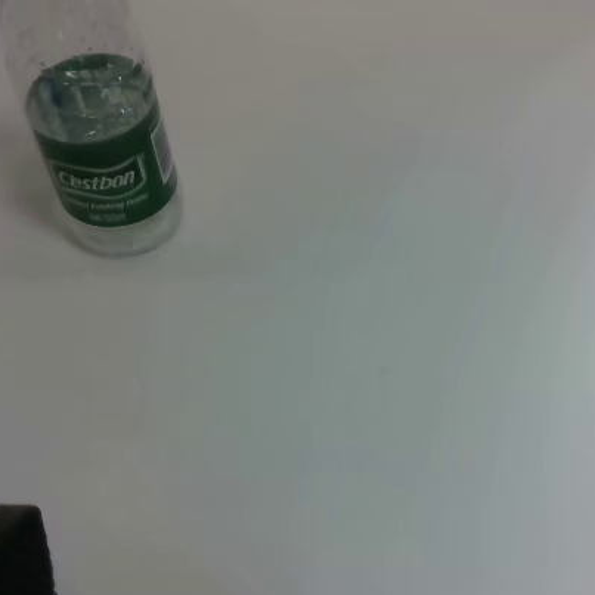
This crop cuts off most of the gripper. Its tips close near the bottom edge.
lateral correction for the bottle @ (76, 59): left
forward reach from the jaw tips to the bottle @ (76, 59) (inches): 11.1
